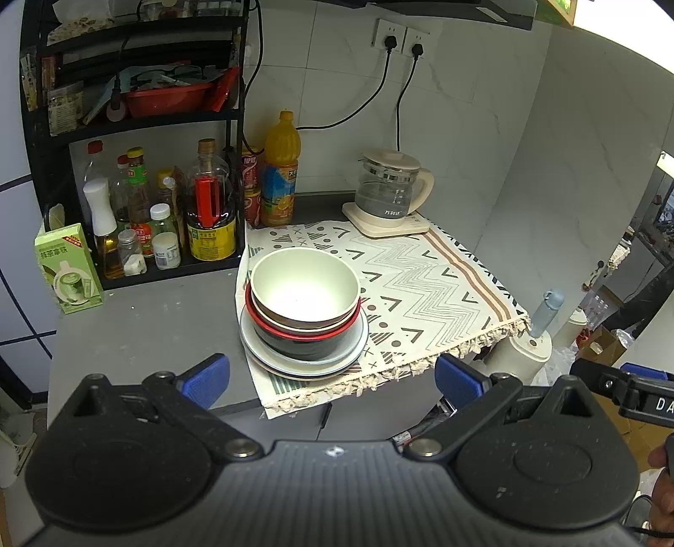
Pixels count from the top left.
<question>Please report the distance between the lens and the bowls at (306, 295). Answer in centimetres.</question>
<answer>about 49.4cm</answer>
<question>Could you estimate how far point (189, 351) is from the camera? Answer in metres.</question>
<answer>about 0.459m</answer>
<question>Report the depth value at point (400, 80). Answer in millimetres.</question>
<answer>about 711mm</answer>
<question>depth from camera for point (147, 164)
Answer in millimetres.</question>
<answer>about 568mm</answer>
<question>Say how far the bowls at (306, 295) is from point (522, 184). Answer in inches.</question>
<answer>about 44.6in</answer>
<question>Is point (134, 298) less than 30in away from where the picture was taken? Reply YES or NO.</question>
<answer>YES</answer>
